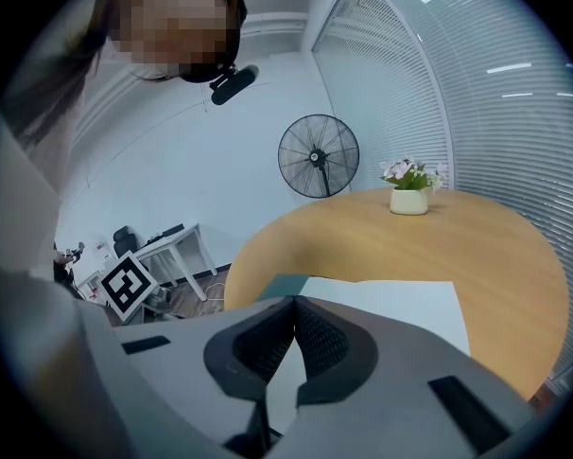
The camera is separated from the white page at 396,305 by 141 millimeters.
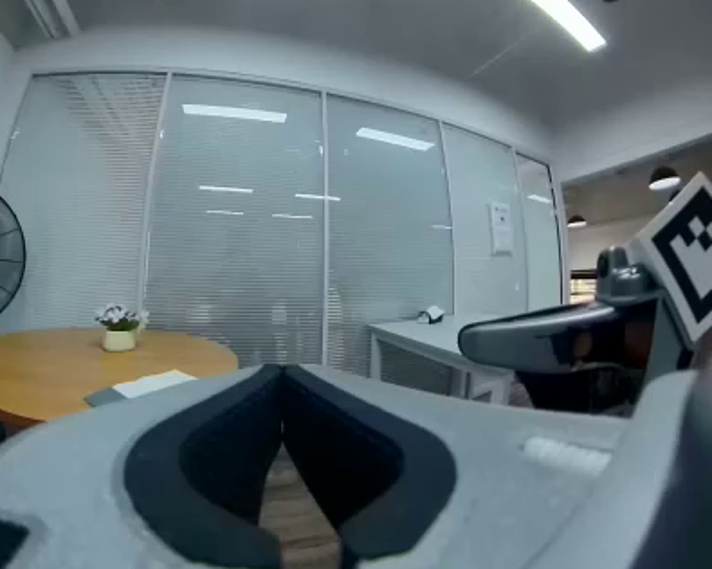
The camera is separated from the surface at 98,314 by 737 millimeters.
